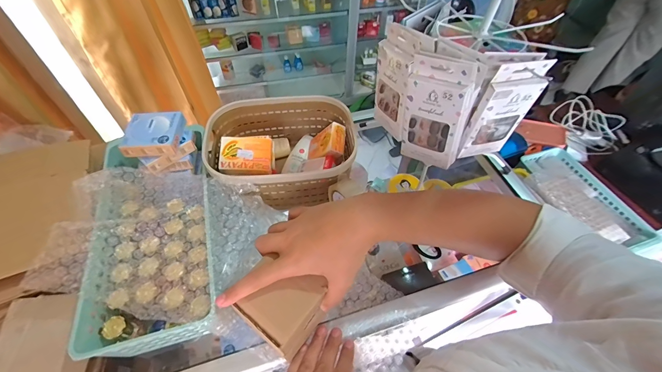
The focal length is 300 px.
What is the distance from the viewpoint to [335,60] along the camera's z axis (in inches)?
85.50

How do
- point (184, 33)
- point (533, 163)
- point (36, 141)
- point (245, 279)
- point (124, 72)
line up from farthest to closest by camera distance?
point (184, 33) > point (124, 72) > point (533, 163) > point (36, 141) > point (245, 279)

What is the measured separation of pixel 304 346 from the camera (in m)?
0.365

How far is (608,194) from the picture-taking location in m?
0.693

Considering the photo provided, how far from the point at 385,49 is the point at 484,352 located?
1.153 ft

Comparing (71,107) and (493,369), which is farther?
(71,107)

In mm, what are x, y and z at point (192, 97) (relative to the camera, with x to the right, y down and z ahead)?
(-602, -383, 1292)

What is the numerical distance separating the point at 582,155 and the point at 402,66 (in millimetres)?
812

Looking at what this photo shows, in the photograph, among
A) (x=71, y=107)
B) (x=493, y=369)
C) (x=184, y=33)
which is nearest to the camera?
(x=493, y=369)

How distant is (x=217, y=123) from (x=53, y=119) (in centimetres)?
45.8

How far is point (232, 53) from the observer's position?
1710mm

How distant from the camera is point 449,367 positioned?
0.866ft

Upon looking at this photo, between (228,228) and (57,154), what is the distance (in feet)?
0.925

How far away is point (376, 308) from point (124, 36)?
1.005 metres

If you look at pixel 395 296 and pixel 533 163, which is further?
pixel 533 163

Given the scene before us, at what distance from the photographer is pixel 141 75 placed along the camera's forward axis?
3.164ft

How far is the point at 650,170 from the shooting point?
74.9 centimetres

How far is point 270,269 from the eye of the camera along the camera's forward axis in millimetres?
311

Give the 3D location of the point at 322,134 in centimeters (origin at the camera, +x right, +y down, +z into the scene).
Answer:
(-1.4, -8.7, 50.0)

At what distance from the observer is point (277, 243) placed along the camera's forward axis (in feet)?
1.098

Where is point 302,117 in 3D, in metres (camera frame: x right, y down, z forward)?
(-0.049, -0.118, 0.517)

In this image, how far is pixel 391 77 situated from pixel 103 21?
84.8cm

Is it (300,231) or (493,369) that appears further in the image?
(300,231)
